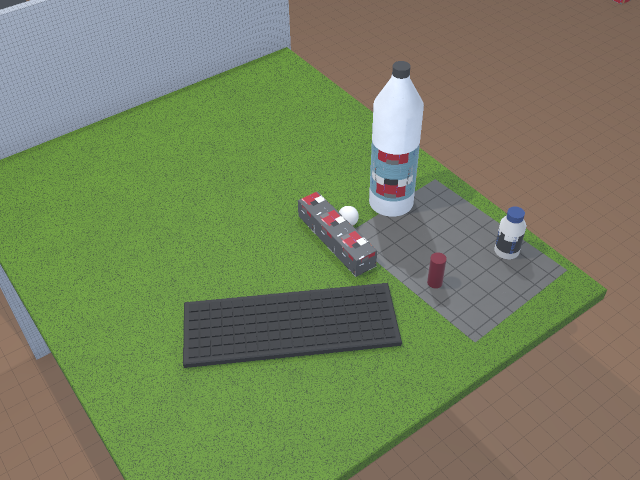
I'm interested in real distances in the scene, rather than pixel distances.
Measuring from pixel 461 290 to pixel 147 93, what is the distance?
87.2 cm

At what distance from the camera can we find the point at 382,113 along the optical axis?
1.276m

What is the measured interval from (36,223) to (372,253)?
2.165ft

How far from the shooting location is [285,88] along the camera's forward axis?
174.3 centimetres

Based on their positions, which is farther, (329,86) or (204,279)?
(329,86)

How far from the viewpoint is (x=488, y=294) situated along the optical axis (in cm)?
129.5

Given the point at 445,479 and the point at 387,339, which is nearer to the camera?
the point at 387,339

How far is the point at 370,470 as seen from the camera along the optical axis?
175.4 cm

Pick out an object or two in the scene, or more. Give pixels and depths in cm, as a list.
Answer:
- bottle (511, 233): 130.5 cm
- cylinder (436, 270): 127.2 cm

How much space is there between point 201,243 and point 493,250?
1.793 ft

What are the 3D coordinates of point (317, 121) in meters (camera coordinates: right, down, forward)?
(-0.006, -0.266, 1.651)

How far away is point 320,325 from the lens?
4.045 ft

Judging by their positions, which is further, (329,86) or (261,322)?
(329,86)

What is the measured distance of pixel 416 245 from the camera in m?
1.380

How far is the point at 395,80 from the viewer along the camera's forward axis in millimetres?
1249

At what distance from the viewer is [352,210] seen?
139.3 cm

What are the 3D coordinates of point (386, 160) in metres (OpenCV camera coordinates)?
(0.121, -0.144, 1.339)

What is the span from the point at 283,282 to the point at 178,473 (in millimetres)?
390
